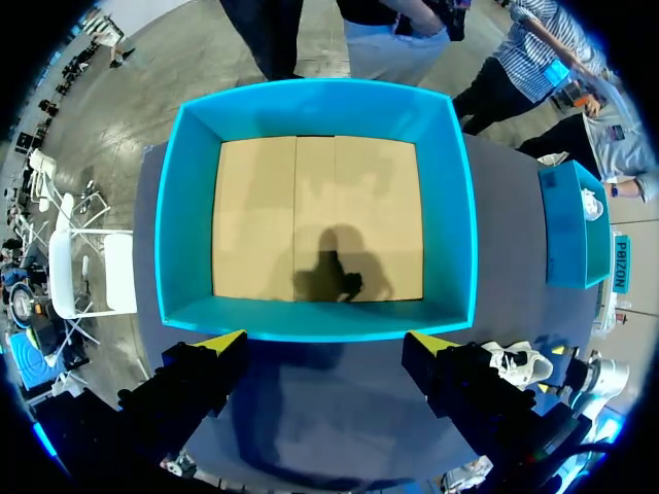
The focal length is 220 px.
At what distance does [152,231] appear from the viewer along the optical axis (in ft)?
1.116

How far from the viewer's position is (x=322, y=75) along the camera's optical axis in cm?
113.3

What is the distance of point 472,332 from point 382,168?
0.360m

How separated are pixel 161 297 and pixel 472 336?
0.522 meters

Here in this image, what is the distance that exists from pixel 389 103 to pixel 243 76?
157.2cm

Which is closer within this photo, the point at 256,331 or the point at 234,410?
the point at 256,331

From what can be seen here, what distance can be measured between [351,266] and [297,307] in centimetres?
10.5

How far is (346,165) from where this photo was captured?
1.107ft

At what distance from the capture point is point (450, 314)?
0.243m

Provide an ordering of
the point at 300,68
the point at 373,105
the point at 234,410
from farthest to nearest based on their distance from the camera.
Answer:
the point at 300,68
the point at 234,410
the point at 373,105

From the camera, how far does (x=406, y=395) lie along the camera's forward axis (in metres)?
0.342

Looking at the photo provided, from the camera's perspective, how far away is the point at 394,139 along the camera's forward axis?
0.333 m

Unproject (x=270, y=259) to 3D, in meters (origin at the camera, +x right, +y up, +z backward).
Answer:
(-0.090, -0.012, -0.336)

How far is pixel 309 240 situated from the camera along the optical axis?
1.106ft

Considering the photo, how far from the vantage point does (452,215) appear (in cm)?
24.3

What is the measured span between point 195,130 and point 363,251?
1.073 ft

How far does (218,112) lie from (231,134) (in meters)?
0.068

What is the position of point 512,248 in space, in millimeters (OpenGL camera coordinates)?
(399, 8, -345)

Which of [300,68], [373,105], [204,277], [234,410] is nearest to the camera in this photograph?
[373,105]

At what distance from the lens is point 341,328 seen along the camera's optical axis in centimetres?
22.1

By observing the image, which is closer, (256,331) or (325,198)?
(256,331)

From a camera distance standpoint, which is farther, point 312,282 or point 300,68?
point 300,68

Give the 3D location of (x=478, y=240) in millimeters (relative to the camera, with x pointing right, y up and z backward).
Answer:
(288, 23, -344)
